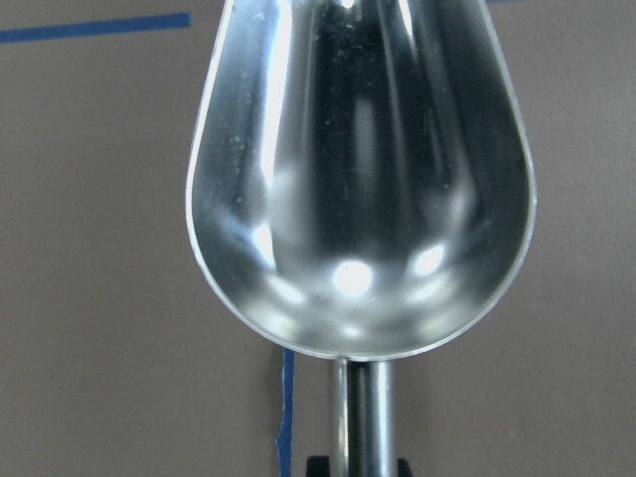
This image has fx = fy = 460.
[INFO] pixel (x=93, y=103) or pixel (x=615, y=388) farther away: Pixel (x=93, y=103).
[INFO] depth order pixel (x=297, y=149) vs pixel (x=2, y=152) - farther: Pixel (x=2, y=152).
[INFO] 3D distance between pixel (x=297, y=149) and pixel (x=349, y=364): 7.7 centimeters.
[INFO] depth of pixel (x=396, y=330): 13.3 centimeters.
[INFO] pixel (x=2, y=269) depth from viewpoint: 31.3 centimeters.
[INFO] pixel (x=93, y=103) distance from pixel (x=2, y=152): 7.6 centimeters.
